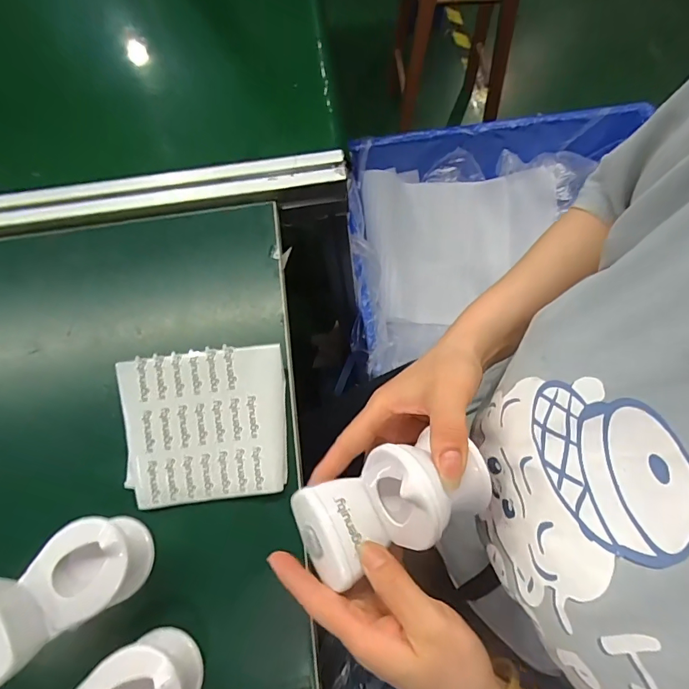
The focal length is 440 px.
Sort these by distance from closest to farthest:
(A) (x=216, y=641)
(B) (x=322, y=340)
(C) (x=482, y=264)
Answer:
(A) (x=216, y=641)
(C) (x=482, y=264)
(B) (x=322, y=340)

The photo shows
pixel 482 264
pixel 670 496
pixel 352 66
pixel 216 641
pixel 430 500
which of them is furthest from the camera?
pixel 352 66

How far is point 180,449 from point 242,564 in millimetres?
107

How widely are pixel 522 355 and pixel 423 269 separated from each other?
2.549ft

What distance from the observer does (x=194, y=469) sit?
0.371 m

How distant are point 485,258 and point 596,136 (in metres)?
0.339

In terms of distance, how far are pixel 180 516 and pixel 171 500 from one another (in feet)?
0.050

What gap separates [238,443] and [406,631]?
0.190m

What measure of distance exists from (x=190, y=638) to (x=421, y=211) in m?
0.901

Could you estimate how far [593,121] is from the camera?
913mm

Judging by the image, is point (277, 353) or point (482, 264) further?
point (482, 264)

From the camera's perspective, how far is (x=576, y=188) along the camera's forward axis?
2.965 ft

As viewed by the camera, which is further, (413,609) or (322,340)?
(322,340)

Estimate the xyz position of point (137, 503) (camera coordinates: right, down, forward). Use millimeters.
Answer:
(-174, 134, 370)

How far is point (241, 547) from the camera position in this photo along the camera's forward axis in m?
0.361

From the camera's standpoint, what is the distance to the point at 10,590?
0.999 ft

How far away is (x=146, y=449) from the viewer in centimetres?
37.1

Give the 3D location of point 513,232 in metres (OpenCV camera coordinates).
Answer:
(0.371, -0.245, 0.962)

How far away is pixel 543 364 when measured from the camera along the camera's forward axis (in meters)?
0.254

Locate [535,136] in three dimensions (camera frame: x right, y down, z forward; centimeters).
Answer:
(40.8, -44.3, 93.7)

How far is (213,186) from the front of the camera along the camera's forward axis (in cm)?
47.3

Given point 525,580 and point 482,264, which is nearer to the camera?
point 525,580

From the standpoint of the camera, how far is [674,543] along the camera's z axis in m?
0.190
